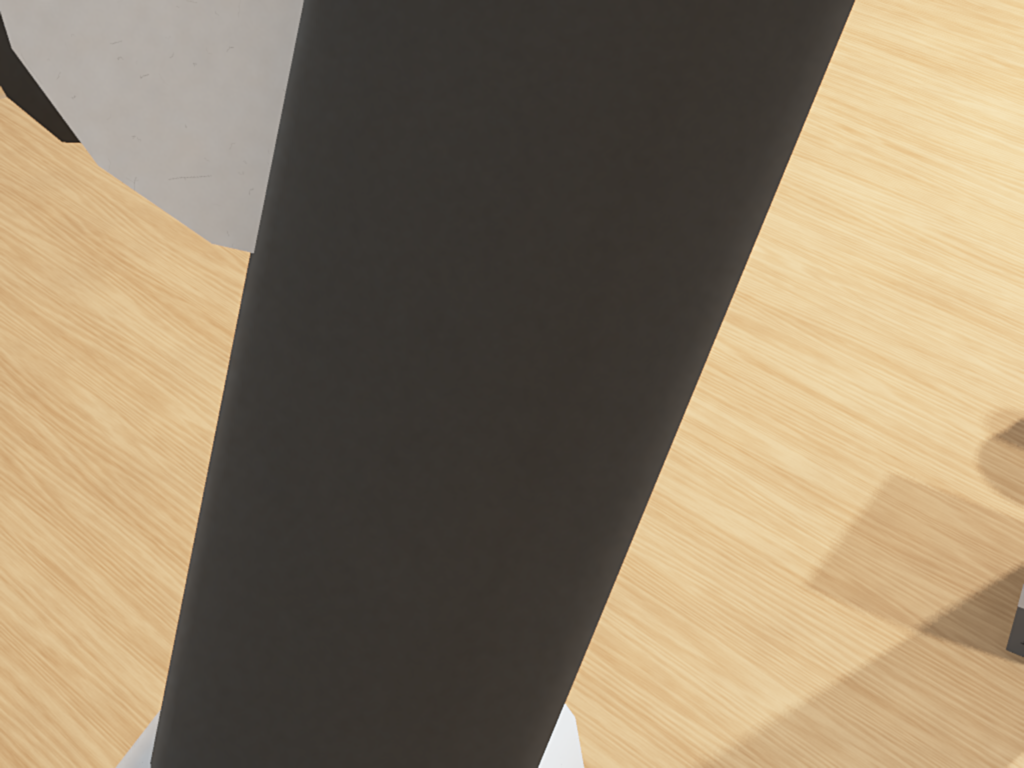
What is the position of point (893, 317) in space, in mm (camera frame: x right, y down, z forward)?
(212, -37, 914)

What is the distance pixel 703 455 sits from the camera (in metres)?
0.792

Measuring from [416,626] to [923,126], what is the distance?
3.115 feet

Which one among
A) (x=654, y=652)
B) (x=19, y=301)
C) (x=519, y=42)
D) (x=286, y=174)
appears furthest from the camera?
(x=19, y=301)

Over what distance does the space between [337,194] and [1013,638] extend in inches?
20.37

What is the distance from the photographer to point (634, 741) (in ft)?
2.063

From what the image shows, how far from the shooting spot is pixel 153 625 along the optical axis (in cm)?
67.2

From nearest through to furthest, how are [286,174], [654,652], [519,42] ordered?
[519,42]
[286,174]
[654,652]

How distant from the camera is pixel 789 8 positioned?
21.1 centimetres

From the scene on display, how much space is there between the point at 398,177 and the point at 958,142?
96.2 cm

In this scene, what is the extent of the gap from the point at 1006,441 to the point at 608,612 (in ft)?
0.814

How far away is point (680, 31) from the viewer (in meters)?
0.206

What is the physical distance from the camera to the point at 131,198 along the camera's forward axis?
994mm

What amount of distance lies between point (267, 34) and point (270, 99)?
1.0 centimetres

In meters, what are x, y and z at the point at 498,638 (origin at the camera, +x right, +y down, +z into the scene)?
(-0.002, 0.042, 0.274)

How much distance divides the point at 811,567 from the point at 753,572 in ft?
0.088

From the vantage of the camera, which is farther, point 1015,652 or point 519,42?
point 1015,652

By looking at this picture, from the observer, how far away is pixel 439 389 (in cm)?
24.0

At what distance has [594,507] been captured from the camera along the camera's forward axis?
262 millimetres

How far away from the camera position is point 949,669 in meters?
0.671

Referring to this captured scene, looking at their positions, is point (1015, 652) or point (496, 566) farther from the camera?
point (1015, 652)

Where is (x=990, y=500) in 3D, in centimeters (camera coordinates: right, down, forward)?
(22.5, 5.5, 77.2)

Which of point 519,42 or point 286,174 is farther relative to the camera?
point 286,174
